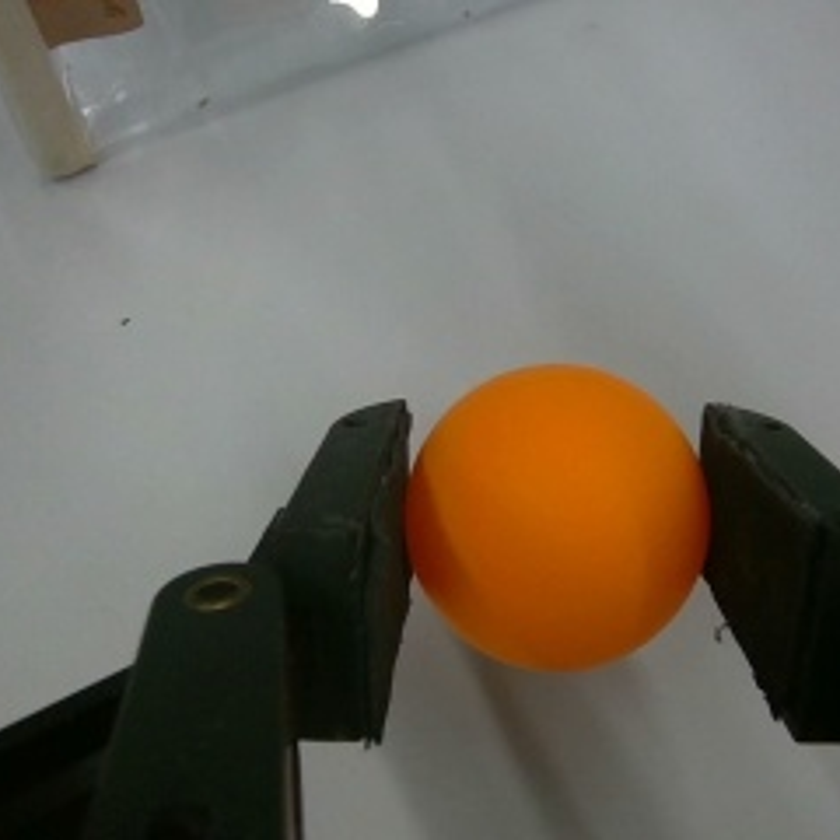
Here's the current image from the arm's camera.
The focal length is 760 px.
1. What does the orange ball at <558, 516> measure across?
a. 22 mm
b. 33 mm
b. 33 mm
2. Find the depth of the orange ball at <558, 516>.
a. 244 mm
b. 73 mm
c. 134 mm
b. 73 mm
